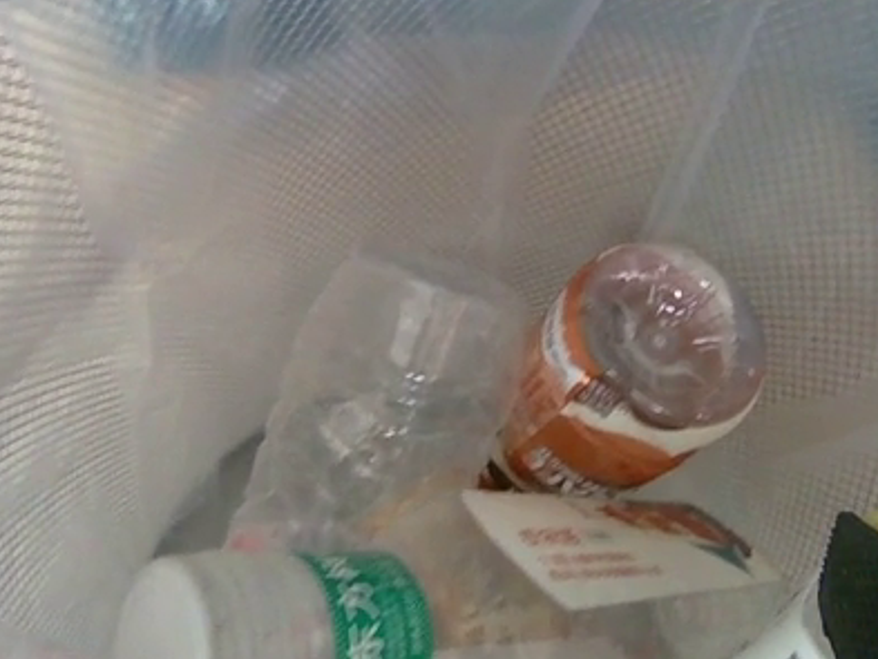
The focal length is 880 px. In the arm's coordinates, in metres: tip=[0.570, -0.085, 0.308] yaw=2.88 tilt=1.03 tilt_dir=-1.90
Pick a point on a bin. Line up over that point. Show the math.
Bin: pixel (14, 255)
Where the gripper would land: (343, 657)
Gap right in the picture ≈ -0.070 m
Gap up in the picture ≈ 0.068 m
Picture right, in the arm's axes = (cos(yaw), sin(yaw)) = (cos(2.88), sin(2.88)) = (-0.966, 0.259)
Picture up, in the arm's axes = (-sin(yaw), cos(yaw)) = (-0.259, -0.966)
Move = gap right · picture right + gap up · picture up = -0.070 · (-0.966, 0.259) + 0.068 · (-0.259, -0.966) = (0.050, -0.084) m
Target = tip + move = (0.570, -0.085) + (0.050, -0.084) = (0.620, -0.169) m
Distance to move = √(0.050² + (-0.084)²) = 0.098 m
Lined up already (within 0.02 m)? 0.098 ≥ 0.02, so no
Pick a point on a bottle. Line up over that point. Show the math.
Bottle: pixel (644, 367)
Where the gripper would land: (343, 657)
Gap right in the picture ≈ 0.080 m
Gap up in the picture ≈ 0.074 m
Picture right, in the arm's axes = (cos(yaw), sin(yaw)) = (cos(2.88), sin(2.88)) = (-0.966, 0.259)
Picture up, in the arm's axes = (-sin(yaw), cos(yaw)) = (-0.259, -0.966)
Move = gap right · picture right + gap up · picture up = 0.080 · (-0.966, 0.259) + 0.074 · (-0.259, -0.966) = (-0.096, -0.051) m
Target = tip + move = (0.570, -0.085) + (-0.096, -0.051) = (0.474, -0.136) m
Distance to move = √((-0.096)² + (-0.051)²) = 0.109 m
Lined up already (within 0.02 m)? 0.109 ≥ 0.02, so no
